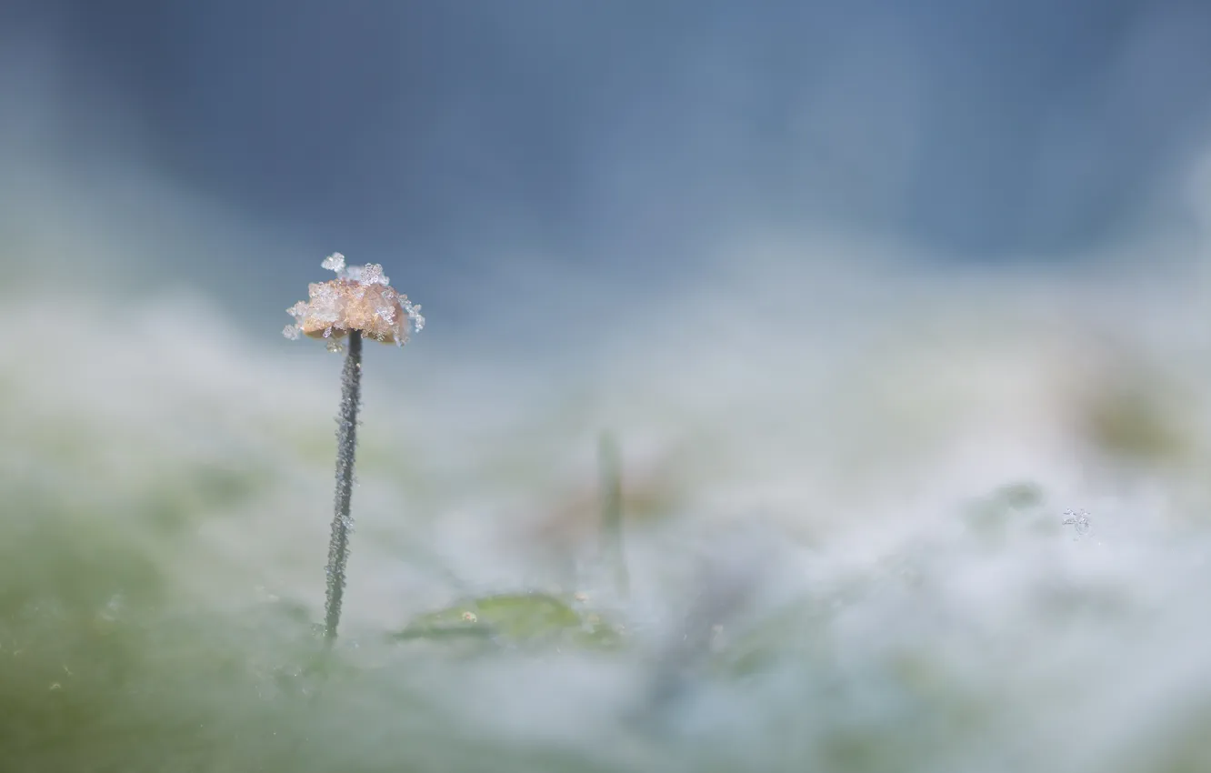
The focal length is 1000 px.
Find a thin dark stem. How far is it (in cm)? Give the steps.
Pixel: (343, 485)
Edge pixels: (331, 640), (355, 330)
Size in pixels = sqrt((355 - 331)^2 + (640 - 330)^2) = 311 px
True size: about 2.0 cm
Distance from the camera = focal length * true size / size in pixels = 1000 * 2.0 / 311 = 6.4 cm
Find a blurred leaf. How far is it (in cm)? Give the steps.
Pixel: (514, 622)
Edge pixels: (395, 634), (620, 637)
Size in pixels = sqrt((620 - 395)^2 + (637 - 634)^2) = 225 px
True size: about 1.6 cm
Distance from the camera = focal length * true size / size in pixels = 1000 * 1.6 / 225 = 7.1 cm
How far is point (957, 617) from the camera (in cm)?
5.9
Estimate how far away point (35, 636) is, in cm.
5.0
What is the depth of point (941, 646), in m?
0.057
